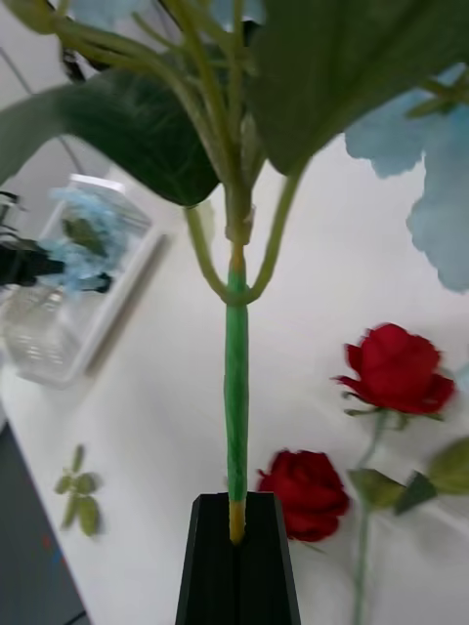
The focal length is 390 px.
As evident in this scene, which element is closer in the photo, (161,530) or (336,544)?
(336,544)

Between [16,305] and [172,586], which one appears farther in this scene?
[16,305]

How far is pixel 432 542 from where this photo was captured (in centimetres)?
29.7

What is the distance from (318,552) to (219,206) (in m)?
0.507

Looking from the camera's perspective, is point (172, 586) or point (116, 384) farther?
point (116, 384)

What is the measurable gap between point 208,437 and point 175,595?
17.3 centimetres

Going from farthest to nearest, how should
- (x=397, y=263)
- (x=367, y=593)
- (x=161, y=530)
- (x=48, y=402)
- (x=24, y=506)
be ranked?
(x=24, y=506) → (x=48, y=402) → (x=161, y=530) → (x=397, y=263) → (x=367, y=593)

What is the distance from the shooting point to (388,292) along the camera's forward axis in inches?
15.64

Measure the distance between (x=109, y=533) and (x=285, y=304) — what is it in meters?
0.399

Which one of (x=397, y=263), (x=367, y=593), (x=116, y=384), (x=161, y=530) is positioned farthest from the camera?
(x=116, y=384)

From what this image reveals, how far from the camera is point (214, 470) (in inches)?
17.92

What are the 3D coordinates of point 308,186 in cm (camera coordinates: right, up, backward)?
(10.9, 17.7, -53.0)

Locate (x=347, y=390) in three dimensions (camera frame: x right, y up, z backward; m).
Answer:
(0.119, -0.077, -0.387)

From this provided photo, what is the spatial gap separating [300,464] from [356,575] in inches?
4.03

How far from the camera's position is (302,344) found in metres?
0.441

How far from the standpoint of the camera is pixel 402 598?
297 millimetres

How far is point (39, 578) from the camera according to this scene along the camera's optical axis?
6.061ft

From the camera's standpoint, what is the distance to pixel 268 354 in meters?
0.467

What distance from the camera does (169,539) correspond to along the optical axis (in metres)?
0.460

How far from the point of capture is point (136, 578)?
18.51 inches

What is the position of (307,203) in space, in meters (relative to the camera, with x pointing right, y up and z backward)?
(0.105, 0.149, -0.519)

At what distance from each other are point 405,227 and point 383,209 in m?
0.039

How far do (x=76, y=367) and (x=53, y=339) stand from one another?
0.210m
